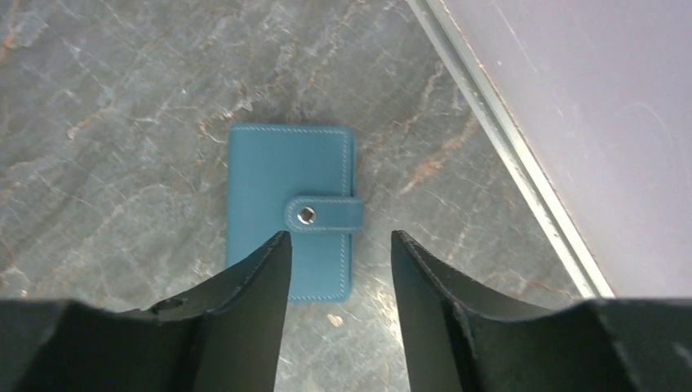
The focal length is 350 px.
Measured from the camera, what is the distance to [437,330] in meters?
0.074

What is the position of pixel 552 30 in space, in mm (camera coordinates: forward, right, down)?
(203, 121, -97)

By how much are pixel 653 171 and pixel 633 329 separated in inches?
8.67

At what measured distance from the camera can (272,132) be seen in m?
0.207

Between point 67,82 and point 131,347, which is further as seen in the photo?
point 67,82

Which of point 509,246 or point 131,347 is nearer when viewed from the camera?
point 131,347

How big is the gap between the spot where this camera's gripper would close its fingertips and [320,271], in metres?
0.066

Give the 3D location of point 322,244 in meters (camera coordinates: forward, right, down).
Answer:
(0.208, -0.013, 0.028)

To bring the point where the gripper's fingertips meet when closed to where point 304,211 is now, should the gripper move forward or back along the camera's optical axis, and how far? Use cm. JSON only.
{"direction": "forward", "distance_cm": 5.7}

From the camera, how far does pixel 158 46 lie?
22.2 cm

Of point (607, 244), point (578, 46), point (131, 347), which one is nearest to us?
point (131, 347)

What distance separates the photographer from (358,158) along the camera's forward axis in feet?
0.755

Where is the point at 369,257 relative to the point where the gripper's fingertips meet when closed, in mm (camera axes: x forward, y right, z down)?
(80, 17, 22)

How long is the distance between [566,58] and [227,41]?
20.7 cm

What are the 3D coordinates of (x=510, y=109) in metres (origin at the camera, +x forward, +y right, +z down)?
(0.253, 0.120, -0.064)

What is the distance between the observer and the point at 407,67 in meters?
0.233

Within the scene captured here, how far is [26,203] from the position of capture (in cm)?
21.5

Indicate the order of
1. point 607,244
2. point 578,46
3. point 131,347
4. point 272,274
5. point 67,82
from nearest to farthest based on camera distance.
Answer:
point 131,347
point 272,274
point 578,46
point 67,82
point 607,244

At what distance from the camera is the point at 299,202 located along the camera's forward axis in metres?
0.206

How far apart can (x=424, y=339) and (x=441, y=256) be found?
0.502 ft

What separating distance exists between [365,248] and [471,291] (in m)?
0.149

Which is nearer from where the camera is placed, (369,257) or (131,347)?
(131,347)

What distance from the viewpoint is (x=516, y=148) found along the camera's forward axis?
0.248m

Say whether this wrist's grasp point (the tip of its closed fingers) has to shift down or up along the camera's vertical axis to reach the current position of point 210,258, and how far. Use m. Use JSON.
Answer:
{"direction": "down", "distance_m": 0.022}

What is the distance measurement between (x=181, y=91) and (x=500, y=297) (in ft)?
0.719

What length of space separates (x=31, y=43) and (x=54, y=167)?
0.077 m

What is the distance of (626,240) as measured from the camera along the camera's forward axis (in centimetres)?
23.4
